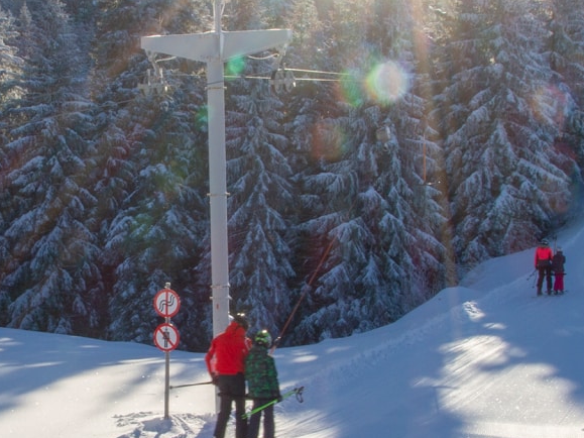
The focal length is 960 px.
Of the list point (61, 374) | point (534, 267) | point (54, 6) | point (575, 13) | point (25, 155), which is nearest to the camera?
point (61, 374)

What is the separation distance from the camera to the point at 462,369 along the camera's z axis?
1715 centimetres

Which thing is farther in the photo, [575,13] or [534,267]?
[575,13]

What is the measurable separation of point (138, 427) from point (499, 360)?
6.73 m

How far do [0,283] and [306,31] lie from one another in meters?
15.1

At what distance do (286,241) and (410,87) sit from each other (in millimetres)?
7254

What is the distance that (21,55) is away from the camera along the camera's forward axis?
5138cm

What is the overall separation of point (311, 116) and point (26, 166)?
10822mm

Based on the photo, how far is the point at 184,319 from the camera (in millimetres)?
35322

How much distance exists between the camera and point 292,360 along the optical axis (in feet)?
68.2

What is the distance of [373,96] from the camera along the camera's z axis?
118ft

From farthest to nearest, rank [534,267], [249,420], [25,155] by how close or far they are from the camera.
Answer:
[25,155] > [534,267] > [249,420]

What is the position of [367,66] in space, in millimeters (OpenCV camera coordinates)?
(2685, -5740, 36941)

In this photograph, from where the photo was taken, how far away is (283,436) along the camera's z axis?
13.7 meters

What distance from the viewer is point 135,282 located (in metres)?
33.6

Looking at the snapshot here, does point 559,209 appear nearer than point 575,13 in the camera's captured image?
Yes

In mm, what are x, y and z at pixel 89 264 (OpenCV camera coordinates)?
(-7493, 1725, 35211)

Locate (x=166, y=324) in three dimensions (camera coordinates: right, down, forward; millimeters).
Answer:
(-1968, 1633, 15085)

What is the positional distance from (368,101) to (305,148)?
296 centimetres

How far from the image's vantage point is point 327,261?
112 ft

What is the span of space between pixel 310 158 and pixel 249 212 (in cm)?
430

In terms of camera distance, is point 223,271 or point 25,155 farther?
point 25,155

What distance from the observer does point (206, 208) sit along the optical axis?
34.7m
